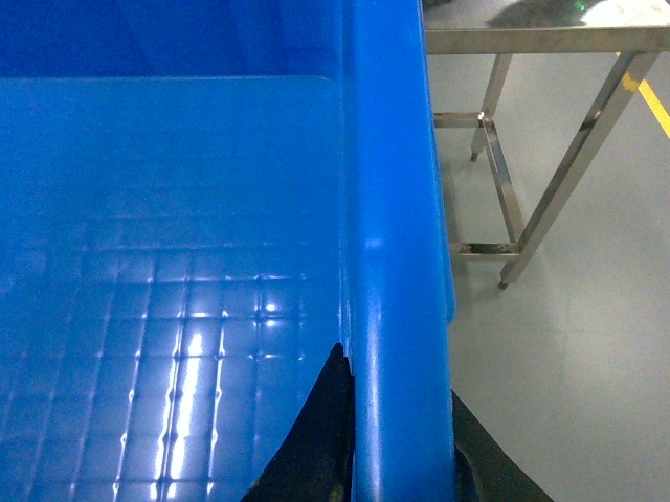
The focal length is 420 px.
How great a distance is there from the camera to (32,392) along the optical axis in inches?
8.57

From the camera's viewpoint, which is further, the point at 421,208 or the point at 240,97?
the point at 240,97

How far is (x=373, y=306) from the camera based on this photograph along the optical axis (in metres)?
0.07

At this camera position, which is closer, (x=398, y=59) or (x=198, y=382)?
(x=398, y=59)

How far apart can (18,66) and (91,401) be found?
0.761 ft

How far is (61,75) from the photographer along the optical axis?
11.39 inches

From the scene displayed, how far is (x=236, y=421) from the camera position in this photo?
0.21 m

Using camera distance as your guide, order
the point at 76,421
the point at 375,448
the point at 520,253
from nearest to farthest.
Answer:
the point at 375,448 → the point at 76,421 → the point at 520,253

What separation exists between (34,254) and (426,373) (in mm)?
260

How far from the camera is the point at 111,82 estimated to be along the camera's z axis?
29.1cm

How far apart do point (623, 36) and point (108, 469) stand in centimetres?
84.8

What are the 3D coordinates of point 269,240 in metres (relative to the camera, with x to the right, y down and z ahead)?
(-0.043, -0.011, 0.247)

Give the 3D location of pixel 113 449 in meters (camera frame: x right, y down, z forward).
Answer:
(-0.115, 0.096, 0.209)

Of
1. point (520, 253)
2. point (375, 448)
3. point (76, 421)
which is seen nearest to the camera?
point (375, 448)

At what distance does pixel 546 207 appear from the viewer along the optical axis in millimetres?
948

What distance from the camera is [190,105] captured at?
0.28 m

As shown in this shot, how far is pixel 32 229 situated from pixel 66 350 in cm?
7.9

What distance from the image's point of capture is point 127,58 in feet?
0.93

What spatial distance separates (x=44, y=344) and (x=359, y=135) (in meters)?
0.23

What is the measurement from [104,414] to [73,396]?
0.02 metres

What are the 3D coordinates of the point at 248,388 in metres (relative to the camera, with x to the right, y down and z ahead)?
(-0.049, 0.068, 0.219)

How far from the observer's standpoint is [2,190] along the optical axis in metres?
0.25
